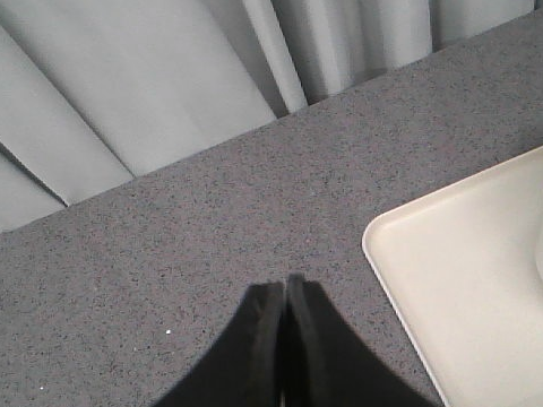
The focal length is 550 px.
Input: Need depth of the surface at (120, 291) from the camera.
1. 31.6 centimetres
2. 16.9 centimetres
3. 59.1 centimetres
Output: 3
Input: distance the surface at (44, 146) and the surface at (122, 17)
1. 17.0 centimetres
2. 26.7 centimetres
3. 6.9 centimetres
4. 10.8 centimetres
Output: 1
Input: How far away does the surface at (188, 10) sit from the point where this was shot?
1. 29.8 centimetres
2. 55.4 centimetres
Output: 2
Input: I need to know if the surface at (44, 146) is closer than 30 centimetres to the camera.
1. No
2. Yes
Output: 1
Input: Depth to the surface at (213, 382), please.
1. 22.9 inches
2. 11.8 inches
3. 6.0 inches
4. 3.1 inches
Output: 4
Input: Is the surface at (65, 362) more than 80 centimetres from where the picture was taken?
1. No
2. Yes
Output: 1
